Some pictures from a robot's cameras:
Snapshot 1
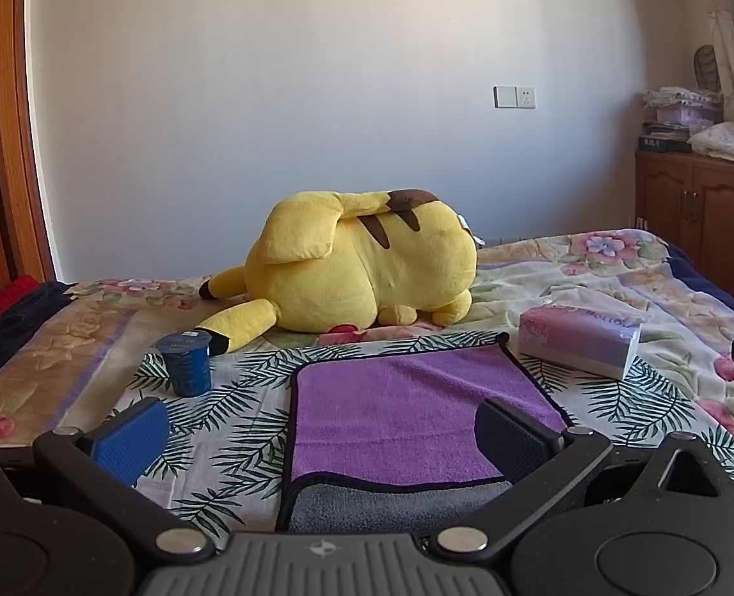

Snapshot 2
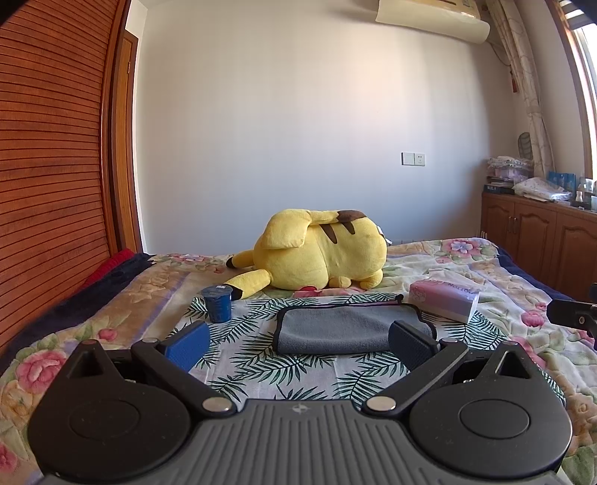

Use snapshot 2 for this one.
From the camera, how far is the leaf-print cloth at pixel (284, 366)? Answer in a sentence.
It's about 410 mm away.

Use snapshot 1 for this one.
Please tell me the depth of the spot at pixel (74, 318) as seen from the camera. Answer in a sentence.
The camera is 725 mm from the spot at pixel (74, 318).

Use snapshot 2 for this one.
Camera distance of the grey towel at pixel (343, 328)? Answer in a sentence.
Its depth is about 503 mm.

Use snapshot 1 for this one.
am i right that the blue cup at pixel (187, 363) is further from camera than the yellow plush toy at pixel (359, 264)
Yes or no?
No.

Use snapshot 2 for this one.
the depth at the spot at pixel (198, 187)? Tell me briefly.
1684 mm.

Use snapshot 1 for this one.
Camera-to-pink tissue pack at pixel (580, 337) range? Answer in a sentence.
I'd estimate 539 mm.

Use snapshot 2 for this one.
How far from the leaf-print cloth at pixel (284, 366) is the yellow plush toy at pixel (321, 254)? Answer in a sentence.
They're about 395 mm apart.

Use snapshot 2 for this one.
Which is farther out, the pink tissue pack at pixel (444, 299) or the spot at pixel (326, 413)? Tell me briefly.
the pink tissue pack at pixel (444, 299)

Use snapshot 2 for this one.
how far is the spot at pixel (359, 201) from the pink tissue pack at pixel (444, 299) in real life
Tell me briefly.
Just about 1278 mm.

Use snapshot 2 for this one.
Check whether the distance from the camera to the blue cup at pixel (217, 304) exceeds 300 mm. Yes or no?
Yes.

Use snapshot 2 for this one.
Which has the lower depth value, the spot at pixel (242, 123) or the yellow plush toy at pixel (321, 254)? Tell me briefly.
Looks like the yellow plush toy at pixel (321, 254).

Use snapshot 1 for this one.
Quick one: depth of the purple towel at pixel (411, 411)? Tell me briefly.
Looks like 488 mm.

